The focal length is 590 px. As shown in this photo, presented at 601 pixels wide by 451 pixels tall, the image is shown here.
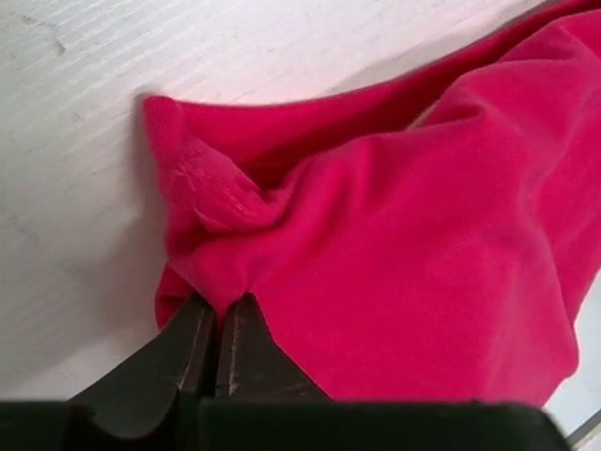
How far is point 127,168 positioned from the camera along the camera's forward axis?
0.484 ft

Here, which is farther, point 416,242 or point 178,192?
point 416,242

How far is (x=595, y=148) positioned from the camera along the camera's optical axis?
22.8 cm

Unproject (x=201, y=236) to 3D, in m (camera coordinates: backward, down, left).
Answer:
(-0.148, 0.003, 0.025)

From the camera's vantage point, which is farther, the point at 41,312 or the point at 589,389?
the point at 589,389

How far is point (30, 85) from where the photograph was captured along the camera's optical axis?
0.124 metres

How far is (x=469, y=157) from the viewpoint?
0.168m

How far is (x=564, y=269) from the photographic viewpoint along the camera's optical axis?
26.1cm

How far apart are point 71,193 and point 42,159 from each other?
0.47 inches

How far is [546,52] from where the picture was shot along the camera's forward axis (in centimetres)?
19.1

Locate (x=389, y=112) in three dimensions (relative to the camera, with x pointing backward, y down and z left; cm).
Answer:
(-18.7, -3.5, -2.7)

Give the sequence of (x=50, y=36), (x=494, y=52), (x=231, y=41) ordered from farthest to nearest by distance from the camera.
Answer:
1. (x=494, y=52)
2. (x=231, y=41)
3. (x=50, y=36)

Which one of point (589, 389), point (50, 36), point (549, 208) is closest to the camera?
point (50, 36)

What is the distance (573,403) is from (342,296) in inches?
13.67

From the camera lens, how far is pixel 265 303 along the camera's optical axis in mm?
158

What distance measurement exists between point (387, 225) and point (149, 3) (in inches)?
3.33

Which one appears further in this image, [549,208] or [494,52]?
[549,208]

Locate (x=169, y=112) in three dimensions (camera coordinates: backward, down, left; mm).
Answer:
(-141, -27, 32)

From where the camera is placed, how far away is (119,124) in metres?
0.141

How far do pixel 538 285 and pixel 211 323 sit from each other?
0.151 metres

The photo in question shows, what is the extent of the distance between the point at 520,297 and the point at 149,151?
142mm

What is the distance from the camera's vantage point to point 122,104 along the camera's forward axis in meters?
0.139

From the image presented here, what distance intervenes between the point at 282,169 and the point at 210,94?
0.107ft
